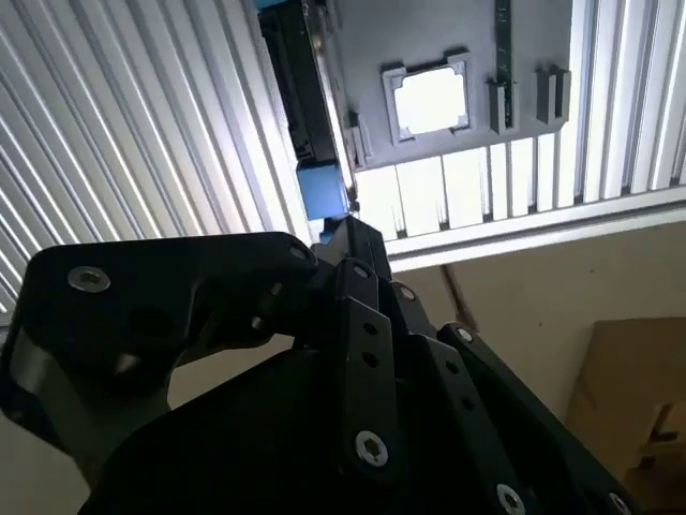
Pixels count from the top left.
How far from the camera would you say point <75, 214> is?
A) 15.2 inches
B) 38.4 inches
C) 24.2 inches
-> A
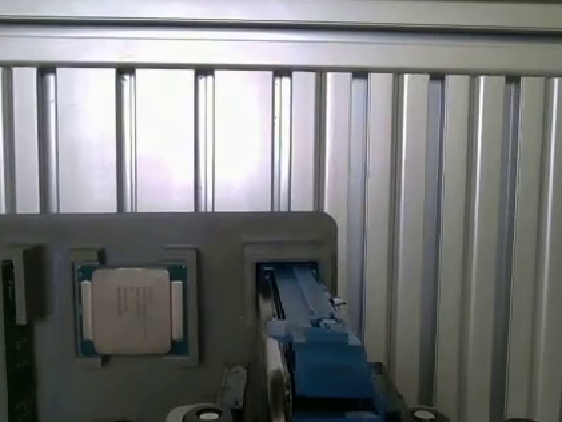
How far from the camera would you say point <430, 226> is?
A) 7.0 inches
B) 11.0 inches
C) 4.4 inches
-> B
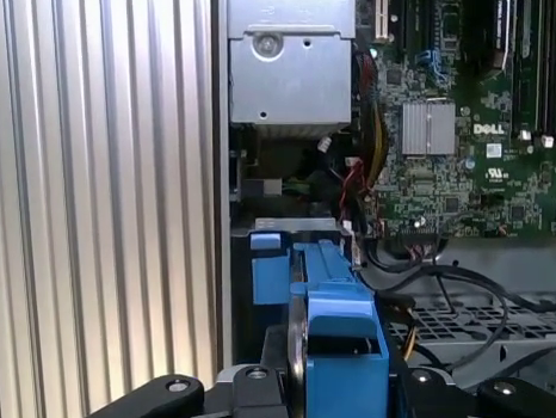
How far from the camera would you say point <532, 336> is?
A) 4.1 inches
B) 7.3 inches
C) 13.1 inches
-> C
